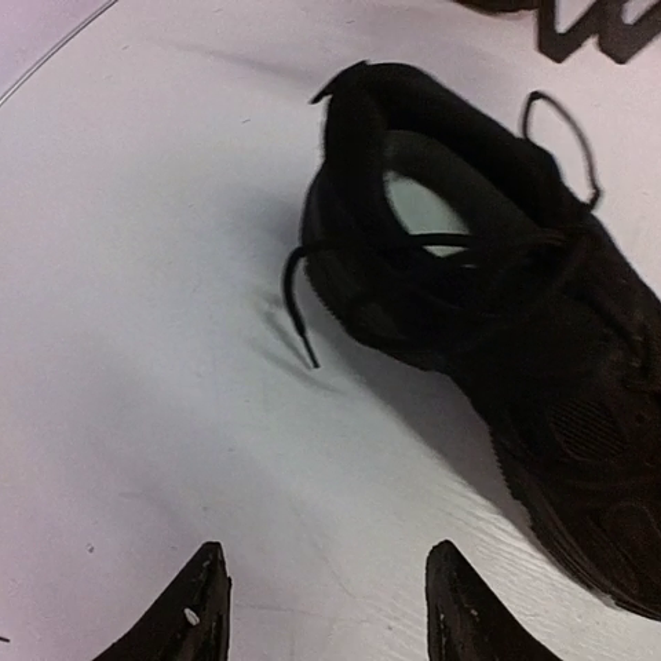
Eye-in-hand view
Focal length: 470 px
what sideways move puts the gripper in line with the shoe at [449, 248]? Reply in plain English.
3.8cm right or so.
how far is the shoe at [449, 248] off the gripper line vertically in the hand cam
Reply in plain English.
Go 4.4cm up.
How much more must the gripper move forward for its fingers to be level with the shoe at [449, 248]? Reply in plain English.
8.4cm or so.
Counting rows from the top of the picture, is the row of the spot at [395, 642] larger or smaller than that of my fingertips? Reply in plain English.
The row number is larger for the spot at [395, 642].
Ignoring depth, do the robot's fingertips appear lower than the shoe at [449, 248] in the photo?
Yes.
